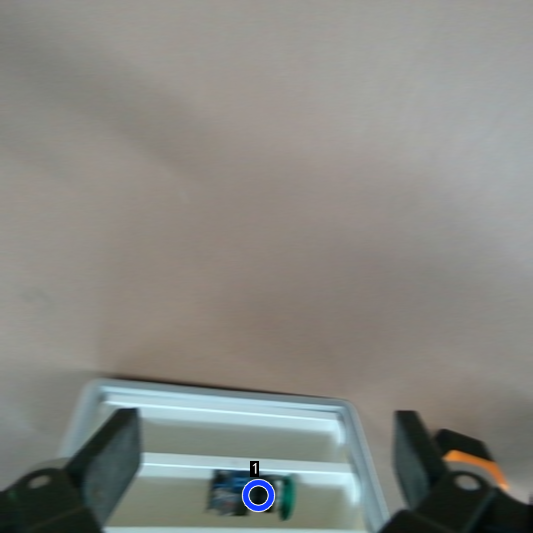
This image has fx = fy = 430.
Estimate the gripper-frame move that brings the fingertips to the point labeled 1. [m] Left 0.023 meters; down 0.162 meters; forward 0.214 meters
